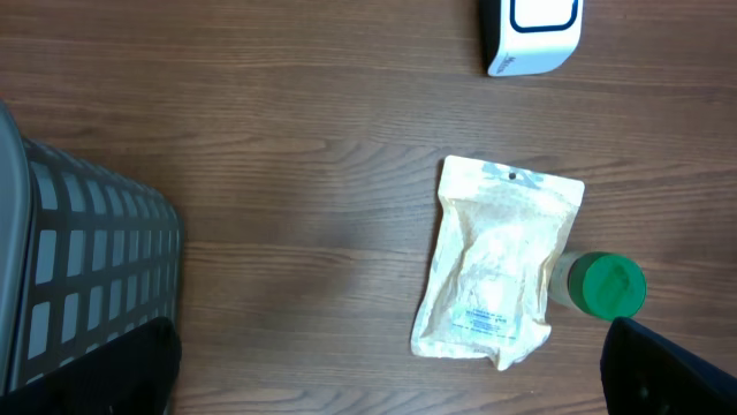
Query: Do you know how wide the packet at pixel x=510, y=206 is? Use a full sentence.
Result: The packet at pixel x=510, y=206 measures 13.0 centimeters across.
Query: Roughly how long would you say the packet at pixel x=510, y=206 is? Use a full sentence.
Result: At full length, the packet at pixel x=510, y=206 measures close to 21.7 centimeters.
Query: how far away is the white barcode scanner at pixel x=531, y=28 from the green-lidded jar at pixel x=597, y=278
Use a full sentence.
Result: The real-world distance between the green-lidded jar at pixel x=597, y=278 and the white barcode scanner at pixel x=531, y=28 is approximately 26.1 centimeters.
Query: depth from camera for the green-lidded jar at pixel x=597, y=278
Use a full sentence.
Result: The green-lidded jar at pixel x=597, y=278 has a depth from the camera of 36.0 centimeters.
